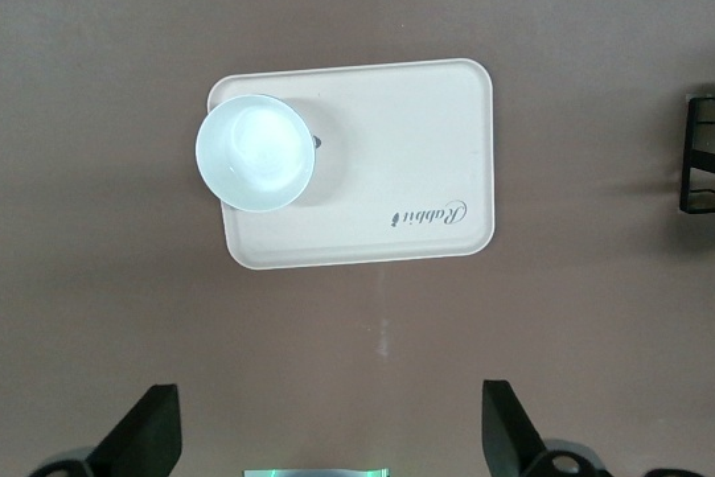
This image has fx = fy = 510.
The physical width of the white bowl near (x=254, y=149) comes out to 11.7 centimetres.
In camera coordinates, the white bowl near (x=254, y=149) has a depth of 55.4 centimetres.
